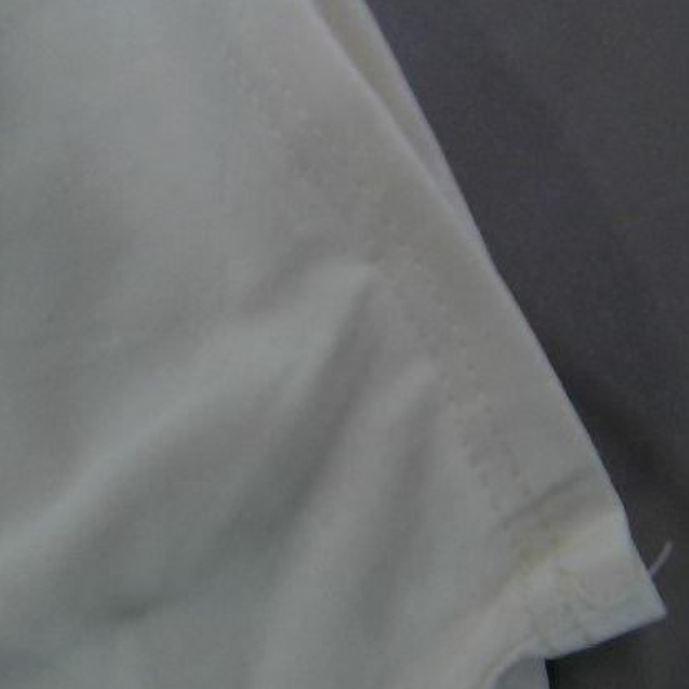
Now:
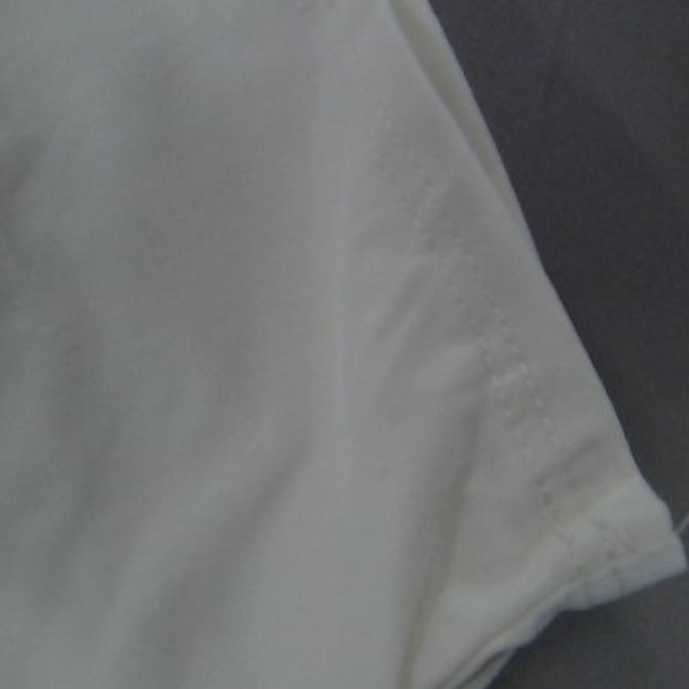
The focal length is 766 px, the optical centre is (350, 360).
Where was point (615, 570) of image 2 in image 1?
moved
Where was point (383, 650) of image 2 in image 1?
out of view
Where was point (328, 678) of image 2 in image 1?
out of view
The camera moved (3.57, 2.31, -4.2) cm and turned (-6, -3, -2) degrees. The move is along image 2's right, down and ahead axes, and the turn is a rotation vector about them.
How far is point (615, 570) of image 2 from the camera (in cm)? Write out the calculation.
Match in image 1: it moved, so can't triangulate
Depth by eye ≈ 15.1 cm
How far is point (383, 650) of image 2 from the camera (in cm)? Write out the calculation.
Match in image 1: out of view, so can't triangulate
Depth by eye ≈ 15.4 cm
